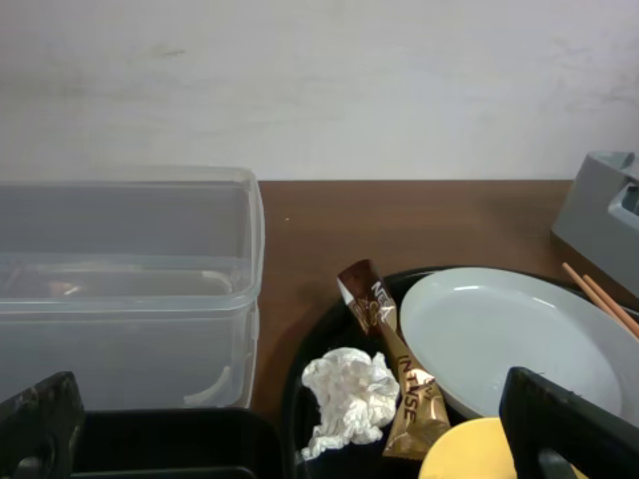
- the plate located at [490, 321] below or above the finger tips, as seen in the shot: above
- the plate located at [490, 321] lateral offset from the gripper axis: right 6.8 in
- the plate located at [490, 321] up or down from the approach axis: down
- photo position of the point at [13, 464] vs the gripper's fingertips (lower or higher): lower
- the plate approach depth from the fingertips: 9.4 in
